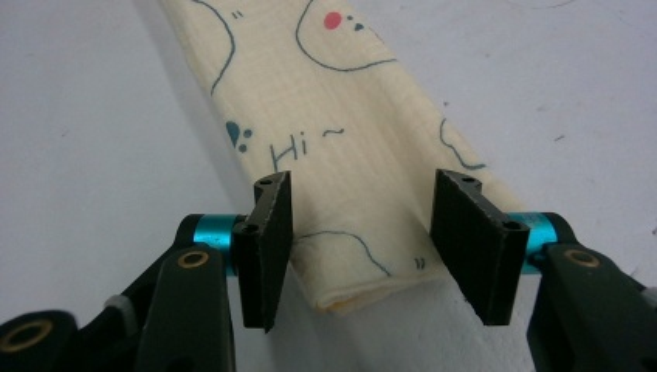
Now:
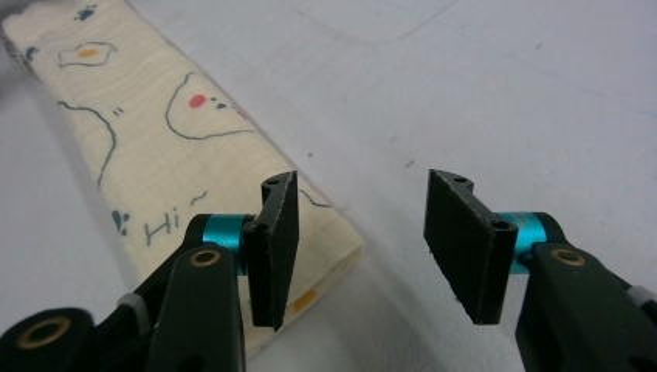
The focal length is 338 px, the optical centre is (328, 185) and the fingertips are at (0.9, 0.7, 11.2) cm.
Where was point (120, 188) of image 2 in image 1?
[240, 98]
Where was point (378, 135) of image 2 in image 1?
[524, 101]
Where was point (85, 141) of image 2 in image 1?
[201, 37]
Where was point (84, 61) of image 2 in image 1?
out of view
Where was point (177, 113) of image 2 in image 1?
[309, 34]
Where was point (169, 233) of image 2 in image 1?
[297, 159]
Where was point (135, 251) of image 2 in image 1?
[258, 173]
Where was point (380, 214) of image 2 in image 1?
[526, 181]
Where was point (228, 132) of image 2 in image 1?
[370, 64]
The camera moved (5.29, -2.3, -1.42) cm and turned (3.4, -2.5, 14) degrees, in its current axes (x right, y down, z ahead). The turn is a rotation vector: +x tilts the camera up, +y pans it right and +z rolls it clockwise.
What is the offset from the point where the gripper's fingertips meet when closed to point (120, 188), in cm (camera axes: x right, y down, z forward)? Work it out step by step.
Same point in image 1: (240, 98)
Lens distortion: small
With the camera's turn undone = (240, 98) rotated by (-3.4, 2.5, -14) degrees = (241, 141)
Parallax in x = 241 - 120 = 121 px
Pixels from centre = 241 - 328 = -87 px
Depth = (focal length * move right - pixels from centre * move ahead) / parallax = (338 * 5.29 - (-87) * (-1.42)) / 121 = (1788.02 - 123.54) / 121 = 1664.48 / 121 = 13.8 cm
Right of the camera = (x - centre x) * depth / focal length = (120 - 328) * 13.8 / 338 = -8.5 cm
Down from the camera = (y - centre y) * depth / focal length = (188 - 185) * 13.8 / 338 = 0.1 cm
From the fingertips = (right, down, depth) - fingertips = (-8.5, 0.1, 13.8) - (0.9, 0.7, 11.2) = (-9.4, -0.6, 2.6) cm
Between the fingers? no
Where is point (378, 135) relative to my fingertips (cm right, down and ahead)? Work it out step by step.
Same point in image 1: (524, 101)
Lens distortion: small
With the camera's turn undone = (524, 101) rotated by (-3.4, 2.5, -14) degrees = (516, 73)
Parallax in x = 516 - 378 = 138 px
Pixels from centre = 516 - 328 = 188 px
Depth = (focal length * move right - pixels from centre * move ahead) / parallax = (338 * 5.29 - 188 * (-1.42)) / 138 = (1788.02 - (-266.96)) / 138 = 2054.98 / 138 = 14.9 cm
Right of the camera = (x - centre x) * depth / focal length = (378 - 328) * 14.9 / 338 = 2.2 cm
Down from the camera = (y - centre y) * depth / focal length = (135 - 185) * 14.9 / 338 = -2.2 cm
From the fingertips = (right, down, depth) - fingertips = (2.2, -2.2, 14.9) - (0.9, 0.7, 11.2) = (1.3, -2.9, 3.7) cm
Between the fingers? no
